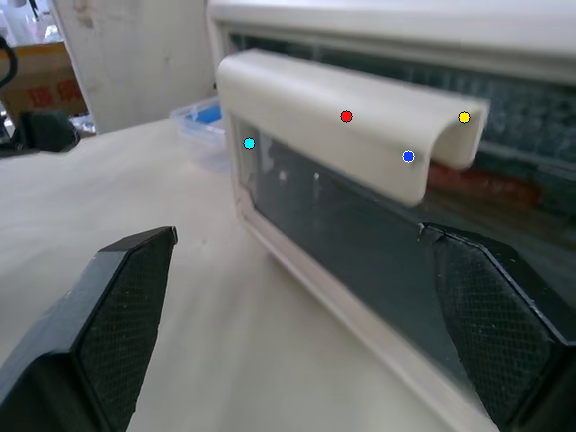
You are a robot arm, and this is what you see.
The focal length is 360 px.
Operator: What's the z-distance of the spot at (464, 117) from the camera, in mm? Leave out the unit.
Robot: 103
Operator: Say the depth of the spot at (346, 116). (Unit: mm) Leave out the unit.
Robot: 127
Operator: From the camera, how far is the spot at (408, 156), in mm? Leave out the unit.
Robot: 106
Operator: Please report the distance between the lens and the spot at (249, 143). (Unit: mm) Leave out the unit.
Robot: 269
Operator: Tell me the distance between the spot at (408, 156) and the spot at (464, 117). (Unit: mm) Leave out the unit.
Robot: 20
